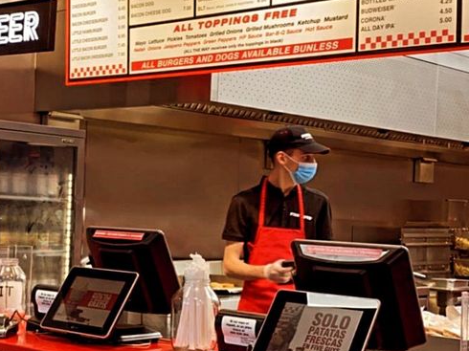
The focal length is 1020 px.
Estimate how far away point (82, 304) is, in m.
2.39
